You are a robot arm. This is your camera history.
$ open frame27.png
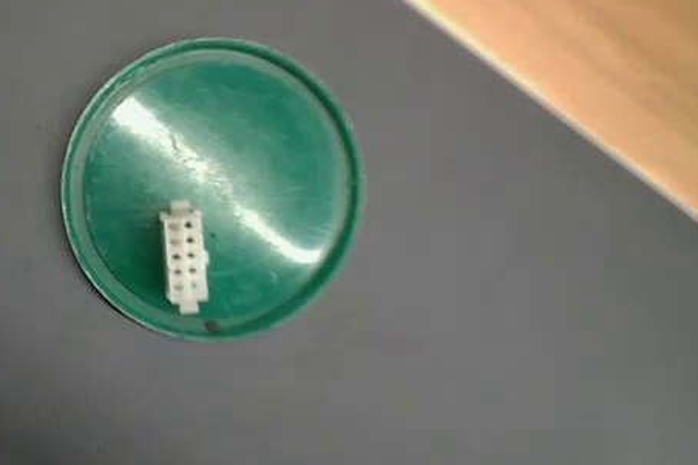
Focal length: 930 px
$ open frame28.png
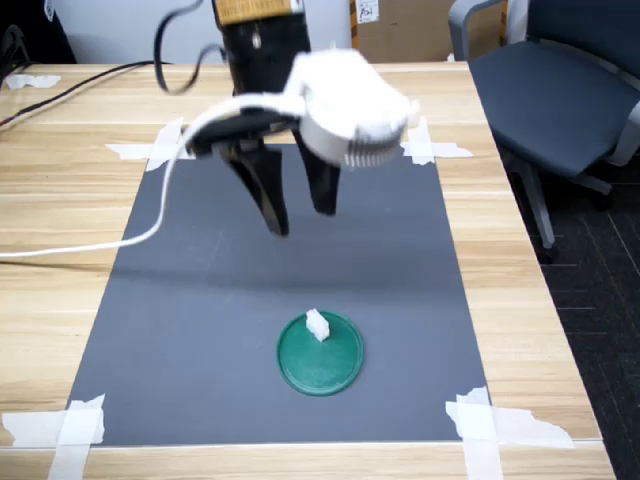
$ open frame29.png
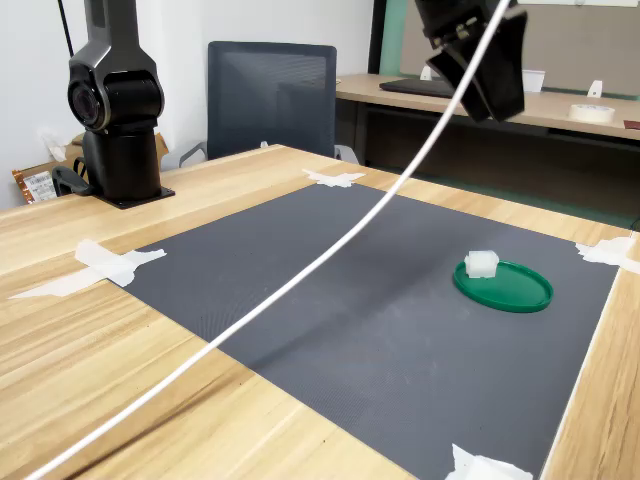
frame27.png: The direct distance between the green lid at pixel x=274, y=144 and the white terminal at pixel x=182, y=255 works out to 0.048m.
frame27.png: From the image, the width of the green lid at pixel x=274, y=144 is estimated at 0.093m.
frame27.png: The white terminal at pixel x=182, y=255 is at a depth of 0.268m.
